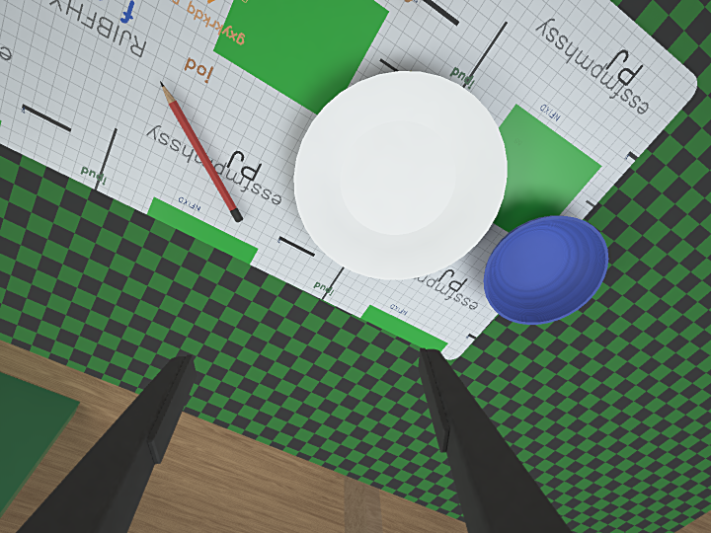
The real-world distance between the pencil at pixel column 201, row 154 and the bowl at pixel column 545, row 269 is approximately 39 cm.
Along the camera's viewing axis, the spot at pixel column 306, row 465 is 185 cm out.
The range from the camera to the pencil at pixel column 201, row 154 is 40 cm.
The spot at pixel column 533, row 360 has a depth from the camera of 55 cm.
